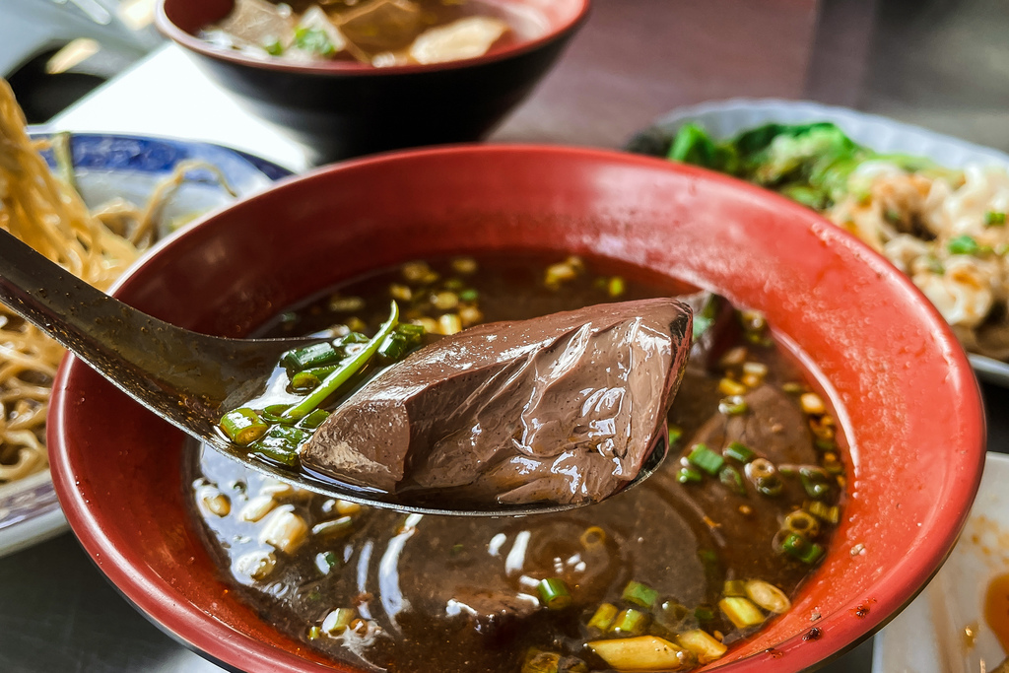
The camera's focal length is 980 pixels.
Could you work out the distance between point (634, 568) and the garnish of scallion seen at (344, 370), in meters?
0.052 m.
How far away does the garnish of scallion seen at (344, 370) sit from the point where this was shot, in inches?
5.8 in.
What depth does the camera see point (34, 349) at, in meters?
0.182 m.
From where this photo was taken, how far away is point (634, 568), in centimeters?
14.3 cm.
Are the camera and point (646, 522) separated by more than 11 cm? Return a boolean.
True
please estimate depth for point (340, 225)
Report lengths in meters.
0.184 m.
